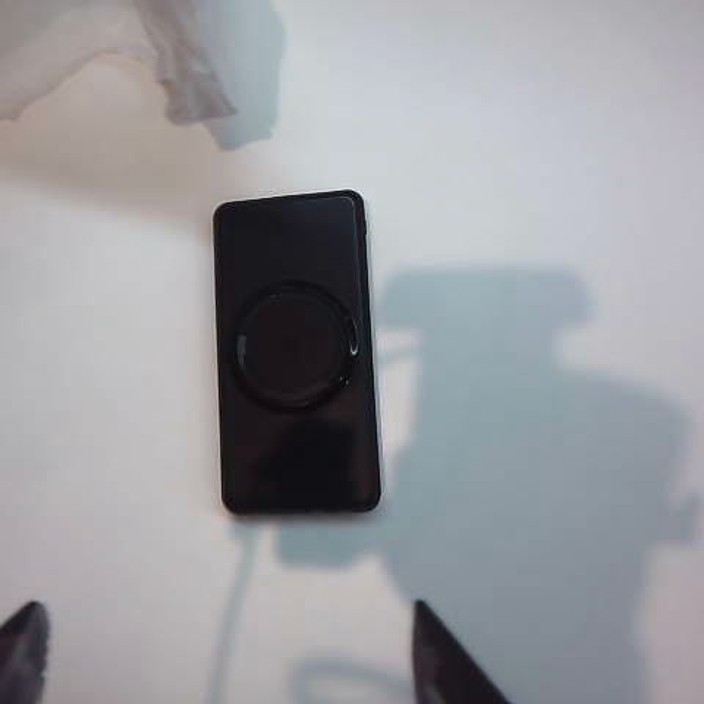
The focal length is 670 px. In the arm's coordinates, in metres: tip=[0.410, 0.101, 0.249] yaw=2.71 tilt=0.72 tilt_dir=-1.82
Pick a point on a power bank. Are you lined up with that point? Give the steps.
Power bank: pixel (297, 354)
Going straight down, the gripper lands at: (343, 508)
Gap right in the image: about -0.020 m
Gap up in the image: about 0.066 m
Image right, in the arm's axes = (cos(yaw), sin(yaw)) = (cos(2.71), sin(2.71)) = (-0.908, 0.418)
Image up, in the arm's axes = (-sin(yaw), cos(yaw)) = (-0.418, -0.908)
Move = gap right * image right + gap up * image up = -0.020 * (-0.908, 0.418) + 0.066 * (-0.418, -0.908) = (-0.009, -0.068) m
Goal = tip + move = (0.410, 0.101) + (-0.009, -0.068) = (0.401, 0.033) m
Distance to move = sqrt((-0.009)^2 + (-0.068)^2) = 0.069 m
Lined up (within 0.02 m)? 0.069 >= 0.02, so no
